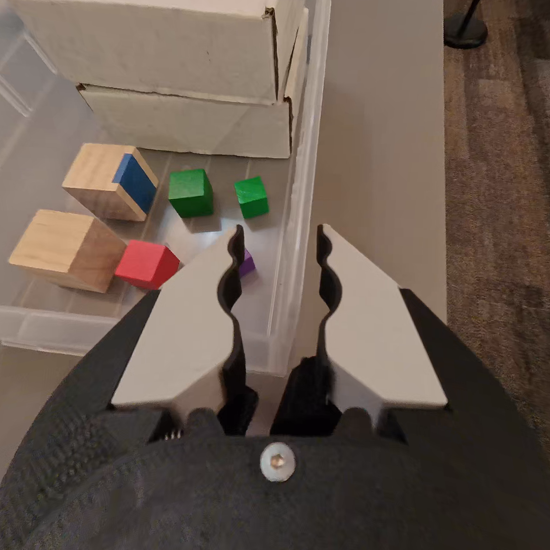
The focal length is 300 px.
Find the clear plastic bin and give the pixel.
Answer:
[305,148]

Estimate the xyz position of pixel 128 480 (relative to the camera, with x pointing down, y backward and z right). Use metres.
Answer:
(0.032, -0.050, -0.023)

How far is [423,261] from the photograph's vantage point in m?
0.20

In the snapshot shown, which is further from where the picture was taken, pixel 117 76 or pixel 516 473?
pixel 117 76

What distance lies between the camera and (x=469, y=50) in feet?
4.44

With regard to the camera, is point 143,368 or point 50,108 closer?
point 143,368

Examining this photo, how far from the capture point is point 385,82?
0.875 ft

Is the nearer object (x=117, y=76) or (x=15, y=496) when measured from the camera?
(x=15, y=496)

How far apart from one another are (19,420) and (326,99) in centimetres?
32.9

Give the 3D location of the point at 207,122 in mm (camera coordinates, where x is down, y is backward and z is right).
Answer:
(-113, -211, -49)

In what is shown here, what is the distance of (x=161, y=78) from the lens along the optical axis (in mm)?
184

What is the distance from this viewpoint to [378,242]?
0.21m

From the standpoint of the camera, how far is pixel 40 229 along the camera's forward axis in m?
0.18

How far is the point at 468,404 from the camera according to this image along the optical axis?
63 millimetres

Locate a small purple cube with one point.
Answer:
(248, 263)

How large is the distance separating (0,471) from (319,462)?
0.719 ft

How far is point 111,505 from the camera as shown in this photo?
4.7 cm

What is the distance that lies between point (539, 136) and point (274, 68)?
1522mm
